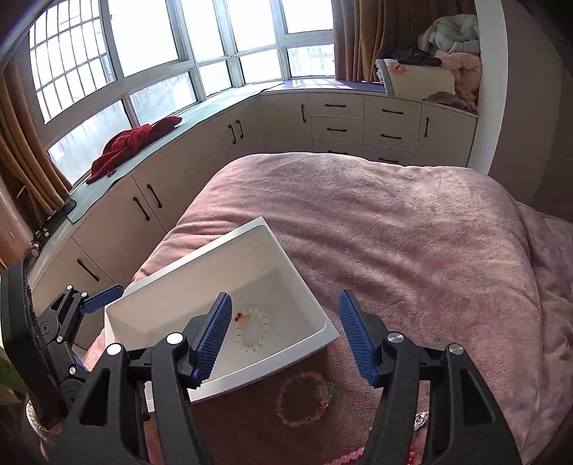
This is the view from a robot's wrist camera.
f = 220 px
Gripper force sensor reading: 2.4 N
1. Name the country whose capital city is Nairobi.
Nairobi is the capital of Kenya.
2. What depth does the camera see point (399, 304) at?
27.5 centimeters
3. Is the gap between the camera and the white box located at (324, 333) smaller than 9.7 centimeters? Reply YES or NO.
NO
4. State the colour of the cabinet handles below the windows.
Black
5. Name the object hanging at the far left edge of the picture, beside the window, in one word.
Curtain
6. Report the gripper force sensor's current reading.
2.4 N
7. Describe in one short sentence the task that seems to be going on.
Beaded jewellery seems to be being sorted into an open container on a bed.
8. At what distance from the camera does the pink blanket located at (412, 243) appear?
32.7 centimeters
